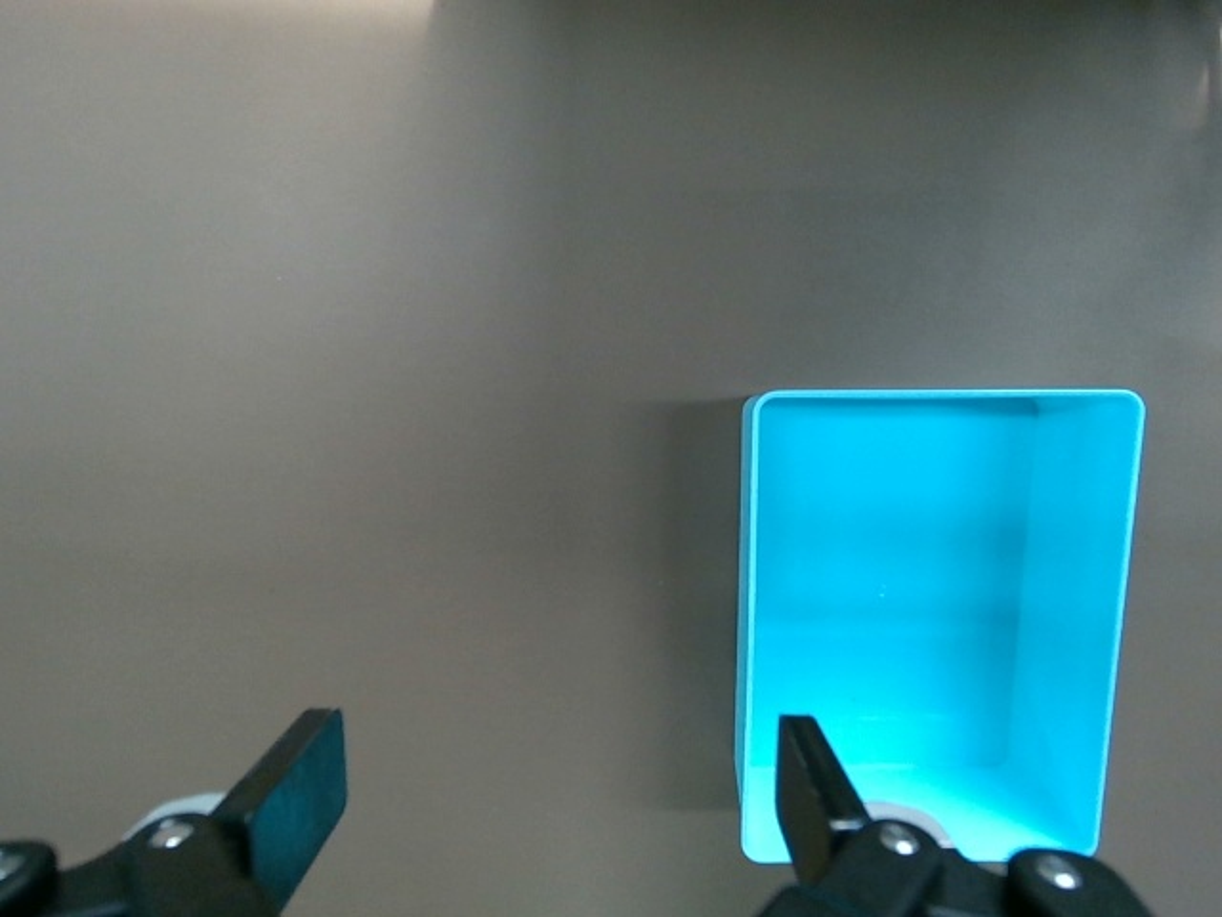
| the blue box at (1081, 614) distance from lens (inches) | 20.3 |
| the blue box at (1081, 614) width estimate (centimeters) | 25.2 |
